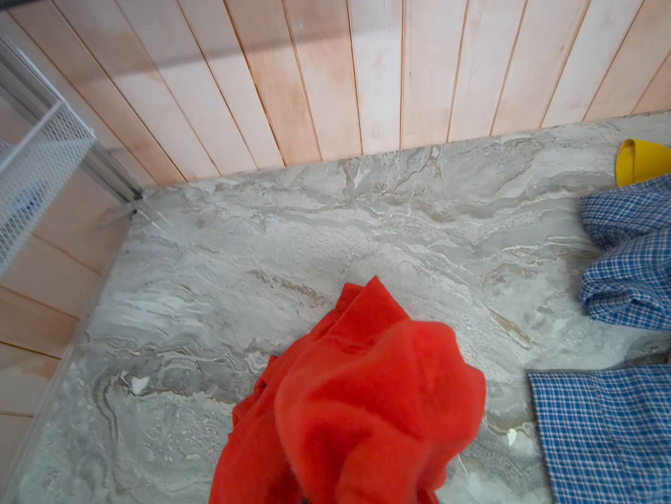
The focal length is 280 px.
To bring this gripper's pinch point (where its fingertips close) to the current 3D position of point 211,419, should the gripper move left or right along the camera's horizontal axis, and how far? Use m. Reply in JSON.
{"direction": "left", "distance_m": 0.130}

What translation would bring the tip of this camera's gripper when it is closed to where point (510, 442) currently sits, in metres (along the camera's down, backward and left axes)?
(0.100, -0.138, -0.147)

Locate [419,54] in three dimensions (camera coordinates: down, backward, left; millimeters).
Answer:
(-241, -370, -111)

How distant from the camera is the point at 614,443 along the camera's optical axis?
20.7 cm

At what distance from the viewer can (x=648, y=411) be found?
208 millimetres

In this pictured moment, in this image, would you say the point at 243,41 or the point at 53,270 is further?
the point at 53,270

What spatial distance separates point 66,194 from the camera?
447 mm

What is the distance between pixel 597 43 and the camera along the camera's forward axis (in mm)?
354

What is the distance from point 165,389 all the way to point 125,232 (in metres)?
0.26

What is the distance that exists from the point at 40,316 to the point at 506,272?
0.60 m

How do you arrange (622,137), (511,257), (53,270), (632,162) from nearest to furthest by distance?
(511,257)
(632,162)
(622,137)
(53,270)

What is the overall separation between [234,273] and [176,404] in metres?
0.15

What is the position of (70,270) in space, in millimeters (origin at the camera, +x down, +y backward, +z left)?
(26, -442, 391)

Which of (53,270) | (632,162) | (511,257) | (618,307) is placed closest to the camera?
(618,307)

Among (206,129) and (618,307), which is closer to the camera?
(618,307)

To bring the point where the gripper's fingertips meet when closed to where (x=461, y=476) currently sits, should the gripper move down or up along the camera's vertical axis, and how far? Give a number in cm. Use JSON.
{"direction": "down", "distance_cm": 12.3}

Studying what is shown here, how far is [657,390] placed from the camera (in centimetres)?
21.3

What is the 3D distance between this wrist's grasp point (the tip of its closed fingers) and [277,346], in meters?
0.24

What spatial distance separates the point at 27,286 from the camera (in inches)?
15.35

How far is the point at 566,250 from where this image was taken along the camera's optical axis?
1.010 ft

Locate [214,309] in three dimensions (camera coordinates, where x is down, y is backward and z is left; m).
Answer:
(0.067, -0.357, 0.148)

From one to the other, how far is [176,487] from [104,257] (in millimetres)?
382

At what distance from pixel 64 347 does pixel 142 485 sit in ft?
0.87

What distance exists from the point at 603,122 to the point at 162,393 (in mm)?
669

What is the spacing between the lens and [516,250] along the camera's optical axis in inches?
12.58

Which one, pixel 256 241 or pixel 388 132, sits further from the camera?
pixel 388 132

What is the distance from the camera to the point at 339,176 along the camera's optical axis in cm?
43.7
